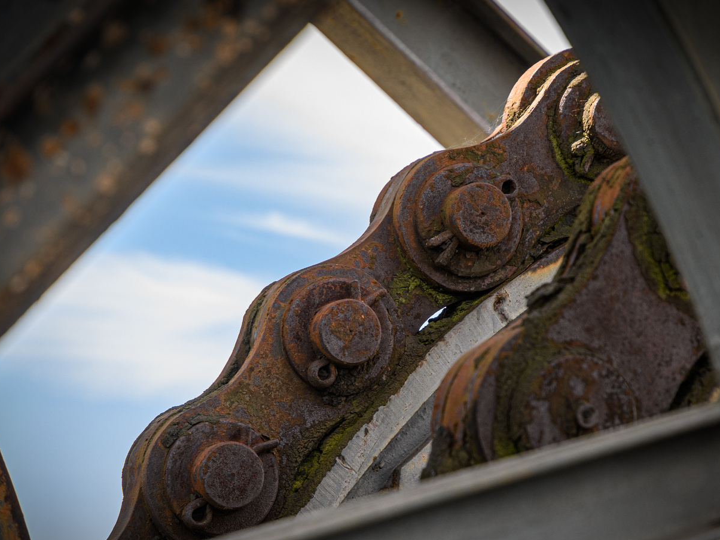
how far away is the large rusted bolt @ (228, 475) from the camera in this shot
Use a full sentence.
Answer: The estimated depth of the large rusted bolt @ (228, 475) from the camera is 0.590 metres.
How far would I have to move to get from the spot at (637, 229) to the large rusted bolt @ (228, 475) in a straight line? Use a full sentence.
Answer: As the crow flies, the spot at (637, 229) to the large rusted bolt @ (228, 475) is 0.321 metres.
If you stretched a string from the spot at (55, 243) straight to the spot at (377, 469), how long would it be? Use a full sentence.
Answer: The distance from the spot at (55, 243) to the spot at (377, 469) is 0.405 metres.
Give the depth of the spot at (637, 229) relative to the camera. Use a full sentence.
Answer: In camera coordinates, the spot at (637, 229) has a depth of 0.464 metres.
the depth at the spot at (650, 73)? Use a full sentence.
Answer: The distance from the camera to the spot at (650, 73) is 0.376 metres.
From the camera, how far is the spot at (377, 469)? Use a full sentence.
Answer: The distance from the camera to the spot at (377, 469) is 0.660 metres.
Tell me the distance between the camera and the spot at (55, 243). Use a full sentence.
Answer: Along the camera's viewing axis, the spot at (55, 243) is 0.288 metres out.
